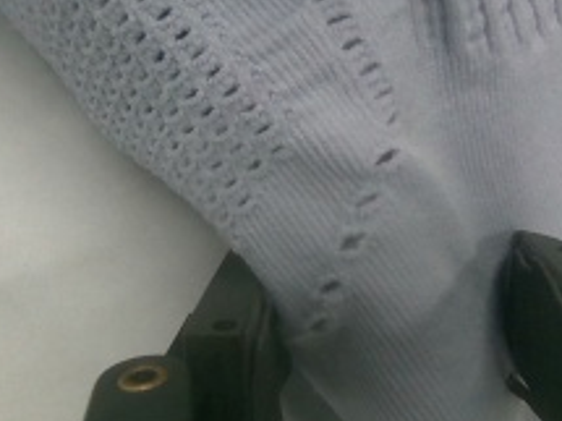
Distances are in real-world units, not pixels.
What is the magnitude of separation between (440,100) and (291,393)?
0.055 metres

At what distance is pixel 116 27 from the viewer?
0.257 ft

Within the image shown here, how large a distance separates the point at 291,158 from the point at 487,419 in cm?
4.9

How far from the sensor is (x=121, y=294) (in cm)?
10.3

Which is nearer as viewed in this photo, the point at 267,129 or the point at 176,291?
the point at 267,129

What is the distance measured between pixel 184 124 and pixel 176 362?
0.031 metres

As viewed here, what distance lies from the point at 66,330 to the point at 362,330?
0.052 metres

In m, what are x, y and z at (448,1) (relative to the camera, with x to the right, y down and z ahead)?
(0.025, -0.031, 0.083)

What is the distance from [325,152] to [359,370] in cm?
3.1

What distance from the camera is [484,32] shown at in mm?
86

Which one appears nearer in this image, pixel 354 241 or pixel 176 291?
pixel 354 241

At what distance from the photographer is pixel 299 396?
0.318 ft

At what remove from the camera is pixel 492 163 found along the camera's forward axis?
8.8 cm

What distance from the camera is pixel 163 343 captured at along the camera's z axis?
102 millimetres

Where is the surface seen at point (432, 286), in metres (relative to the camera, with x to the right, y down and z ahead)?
(0.021, 0.011, 0.078)

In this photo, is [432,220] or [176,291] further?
[176,291]

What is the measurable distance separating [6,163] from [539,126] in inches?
3.60

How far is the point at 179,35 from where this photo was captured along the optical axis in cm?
7.7

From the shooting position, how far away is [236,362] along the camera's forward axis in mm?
67

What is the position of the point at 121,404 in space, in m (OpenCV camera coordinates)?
(-0.017, 0.021, 0.062)

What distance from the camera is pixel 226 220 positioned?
0.256 ft
